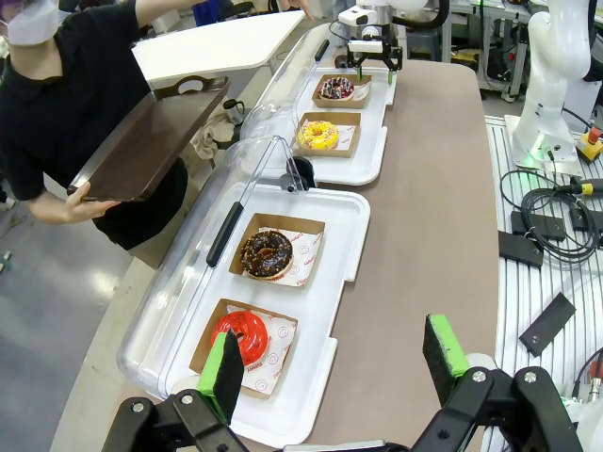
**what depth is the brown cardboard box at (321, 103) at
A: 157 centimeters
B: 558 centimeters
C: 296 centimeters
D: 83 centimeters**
D

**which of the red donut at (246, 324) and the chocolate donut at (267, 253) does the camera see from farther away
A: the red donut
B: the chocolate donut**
B

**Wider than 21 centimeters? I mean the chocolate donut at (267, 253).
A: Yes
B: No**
B

